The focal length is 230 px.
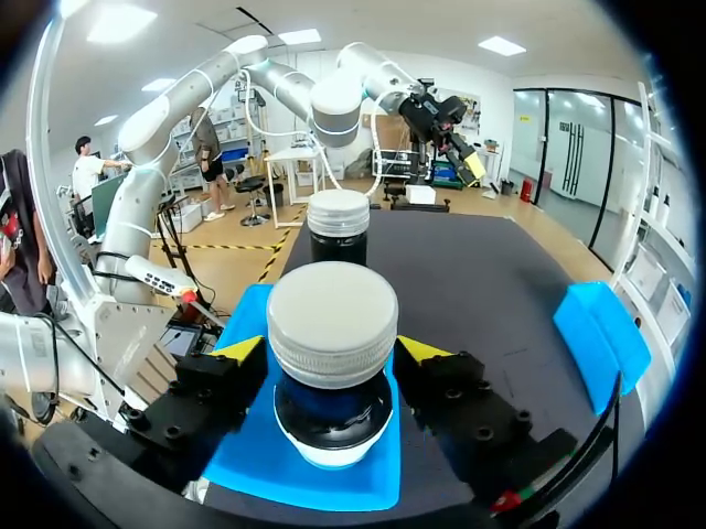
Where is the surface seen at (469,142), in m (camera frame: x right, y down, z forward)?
(2.484, -2.237, 3.611)

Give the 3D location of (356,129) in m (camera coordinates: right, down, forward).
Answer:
(0.035, -0.280, 0.451)

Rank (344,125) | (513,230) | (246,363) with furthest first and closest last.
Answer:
(513,230), (344,125), (246,363)

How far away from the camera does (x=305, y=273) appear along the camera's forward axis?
0.281ft

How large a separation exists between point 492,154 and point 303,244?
4769 millimetres

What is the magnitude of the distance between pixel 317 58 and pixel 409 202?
10.452ft

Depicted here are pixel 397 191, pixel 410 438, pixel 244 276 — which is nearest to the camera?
pixel 410 438

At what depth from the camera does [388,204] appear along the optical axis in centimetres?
279.1

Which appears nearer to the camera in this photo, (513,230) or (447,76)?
(513,230)

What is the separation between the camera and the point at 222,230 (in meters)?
2.296

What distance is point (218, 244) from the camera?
2046 mm

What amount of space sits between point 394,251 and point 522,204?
407.3 centimetres

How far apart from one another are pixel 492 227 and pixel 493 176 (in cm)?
448.4

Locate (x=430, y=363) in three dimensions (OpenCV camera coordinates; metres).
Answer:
(0.033, 0.038, 0.075)

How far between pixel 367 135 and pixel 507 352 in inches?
161.98

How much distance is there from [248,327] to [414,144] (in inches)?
102.40

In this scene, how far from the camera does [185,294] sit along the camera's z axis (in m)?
0.383

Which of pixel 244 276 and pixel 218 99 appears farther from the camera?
pixel 218 99

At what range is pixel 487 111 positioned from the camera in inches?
125.93

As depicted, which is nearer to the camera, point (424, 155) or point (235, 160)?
point (424, 155)

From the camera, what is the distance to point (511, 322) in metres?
0.293

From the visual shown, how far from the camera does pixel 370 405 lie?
81 mm

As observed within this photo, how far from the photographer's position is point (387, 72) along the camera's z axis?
32.4 cm
